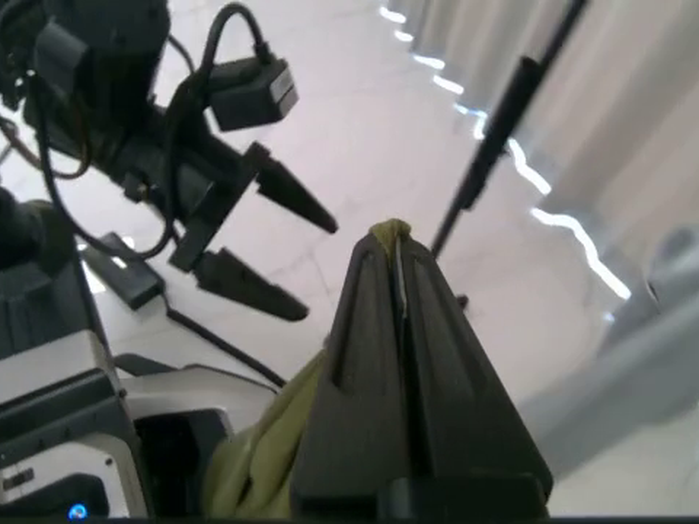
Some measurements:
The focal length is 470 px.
**Please report the distance between the lens and pixel column 83, row 422.**
about 0.509 meters

**Along the viewing direction, how far away is pixel column 656, row 63?**
about 1.191 meters

**distance pixel column 297, row 277 and pixel column 245, row 382**
about 0.480 meters

**Pixel column 66, row 485 vs pixel column 297, row 277, which is nearer the lens?**
pixel column 66, row 485

**How far is pixel column 656, row 63 to pixel column 66, row 485?**
about 1.471 meters

**Verify: pixel column 580, row 70 has smaller depth from the camera than pixel column 245, row 382. (yes/no)**
no

**From where this photo was taken, how far away is pixel column 501, row 235?**
about 1.505 meters

**I'm wondering how far pixel column 501, row 235 is from pixel column 580, row 70.**
about 0.544 meters

